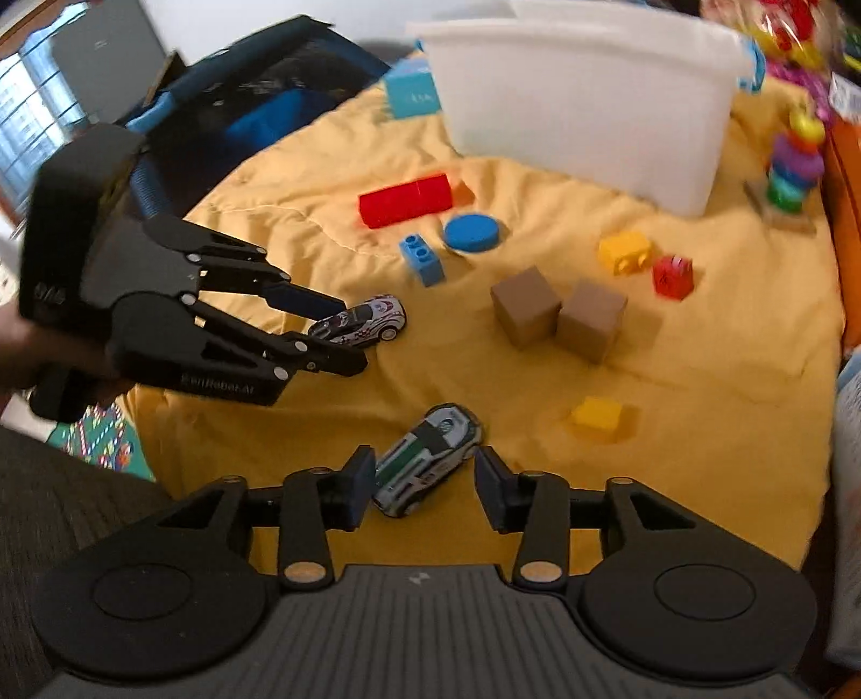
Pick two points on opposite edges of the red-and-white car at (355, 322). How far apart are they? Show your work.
Real size ≈ 2.6 cm
Edge pixels: (350, 308), (366, 347)
Size in pixels = √((366 - 350)² + (347 - 308)²) = 42 px
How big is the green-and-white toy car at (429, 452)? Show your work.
Real size ≈ 6.0 cm
Edge pixels: (375, 504), (471, 413)
Size in pixels = √((471 - 375)² + (504 - 413)²) = 132 px
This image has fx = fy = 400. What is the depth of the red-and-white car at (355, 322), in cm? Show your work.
Distance from the camera = focal length × real size / size in pixels = 400 × 2.6 / 42 = 24.8 cm
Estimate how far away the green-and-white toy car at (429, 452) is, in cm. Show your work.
Distance from the camera = focal length × real size / size in pixels = 400 × 6.0 / 132 = 18.2 cm
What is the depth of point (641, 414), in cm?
17.5
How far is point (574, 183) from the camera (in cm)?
27.9
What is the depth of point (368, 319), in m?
0.231
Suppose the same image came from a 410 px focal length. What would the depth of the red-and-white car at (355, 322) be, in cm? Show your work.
Distance from the camera = focal length × real size / size in pixels = 410 × 2.6 / 42 = 25.4 cm
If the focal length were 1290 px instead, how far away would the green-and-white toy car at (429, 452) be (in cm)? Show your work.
Distance from the camera = focal length × real size / size in pixels = 1290 × 6.0 / 132 = 58.6 cm
